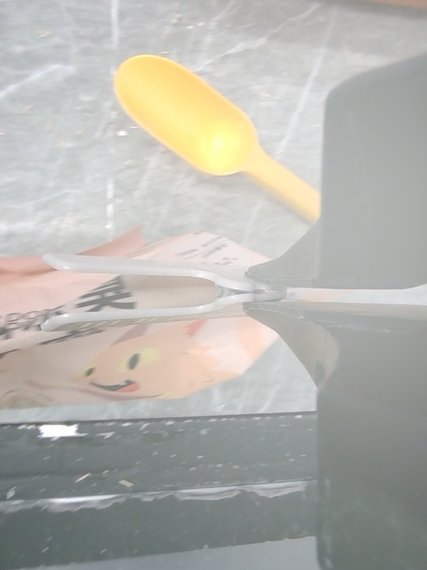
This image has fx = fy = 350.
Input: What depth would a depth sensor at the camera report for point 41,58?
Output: 30.3 cm.
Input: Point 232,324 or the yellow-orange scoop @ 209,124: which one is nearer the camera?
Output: Point 232,324.
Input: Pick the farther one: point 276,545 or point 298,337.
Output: Point 276,545.
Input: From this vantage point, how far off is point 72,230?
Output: 30.4 cm.
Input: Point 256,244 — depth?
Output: 32.9 cm.
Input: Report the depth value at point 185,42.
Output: 32.3 cm.
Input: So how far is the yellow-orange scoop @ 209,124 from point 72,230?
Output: 14.9 cm.
